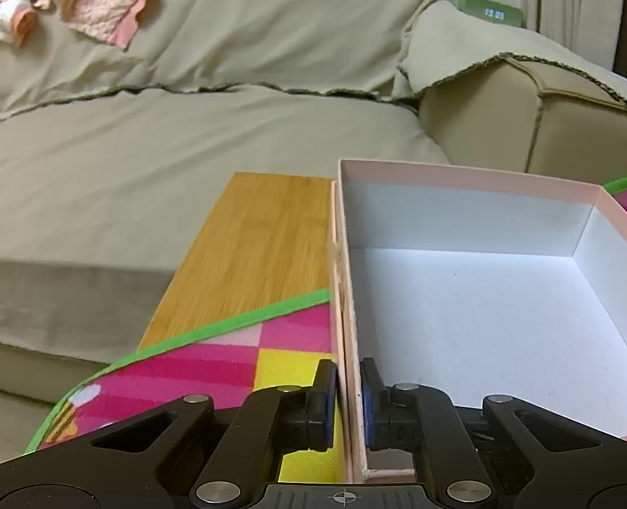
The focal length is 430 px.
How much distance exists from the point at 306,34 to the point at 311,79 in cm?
10.6

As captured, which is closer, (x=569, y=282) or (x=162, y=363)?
(x=162, y=363)

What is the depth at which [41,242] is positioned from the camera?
459 millimetres

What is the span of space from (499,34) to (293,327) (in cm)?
50.1

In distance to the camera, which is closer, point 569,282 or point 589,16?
point 569,282

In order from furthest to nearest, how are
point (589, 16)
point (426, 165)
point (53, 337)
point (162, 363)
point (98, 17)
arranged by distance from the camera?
point (98, 17) → point (589, 16) → point (53, 337) → point (426, 165) → point (162, 363)

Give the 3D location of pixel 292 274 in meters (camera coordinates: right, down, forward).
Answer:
(-0.014, 0.013, 0.285)

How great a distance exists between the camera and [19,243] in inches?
17.96

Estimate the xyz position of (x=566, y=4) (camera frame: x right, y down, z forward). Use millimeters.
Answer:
(489, -504, 626)

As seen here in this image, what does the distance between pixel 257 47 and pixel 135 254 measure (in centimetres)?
63.4

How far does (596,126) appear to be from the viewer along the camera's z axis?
13.39 inches

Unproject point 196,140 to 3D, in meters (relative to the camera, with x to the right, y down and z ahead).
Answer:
(-0.185, -0.179, 0.634)

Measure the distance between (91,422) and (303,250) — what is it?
18.7cm

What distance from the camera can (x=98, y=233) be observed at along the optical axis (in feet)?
1.533

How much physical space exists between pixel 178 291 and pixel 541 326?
9.08 inches

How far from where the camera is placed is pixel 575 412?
18.0 cm

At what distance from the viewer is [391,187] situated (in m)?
0.260

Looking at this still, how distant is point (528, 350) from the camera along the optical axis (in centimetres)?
21.5

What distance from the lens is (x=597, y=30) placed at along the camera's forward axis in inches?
23.20

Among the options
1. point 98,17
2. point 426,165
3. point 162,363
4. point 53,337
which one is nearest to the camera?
point 162,363

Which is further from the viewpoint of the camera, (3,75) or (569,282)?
(3,75)

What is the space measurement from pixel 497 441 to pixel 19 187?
68.8cm

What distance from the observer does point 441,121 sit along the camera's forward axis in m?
0.667
